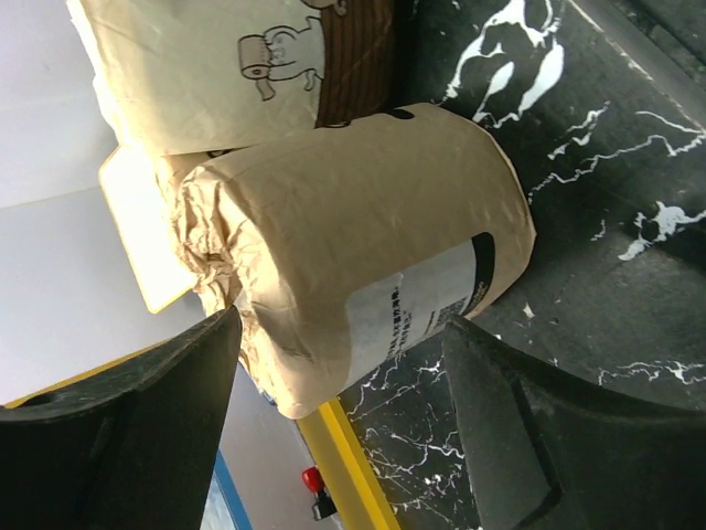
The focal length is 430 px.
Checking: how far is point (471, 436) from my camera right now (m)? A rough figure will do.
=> approx. 0.12m
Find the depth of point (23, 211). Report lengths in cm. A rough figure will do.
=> approx. 81cm
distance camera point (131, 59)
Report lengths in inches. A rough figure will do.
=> approx. 6in
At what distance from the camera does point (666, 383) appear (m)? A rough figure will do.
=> approx. 0.15m
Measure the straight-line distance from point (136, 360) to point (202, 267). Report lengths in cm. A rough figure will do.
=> approx. 7cm
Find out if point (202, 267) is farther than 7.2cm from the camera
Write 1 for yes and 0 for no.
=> 1
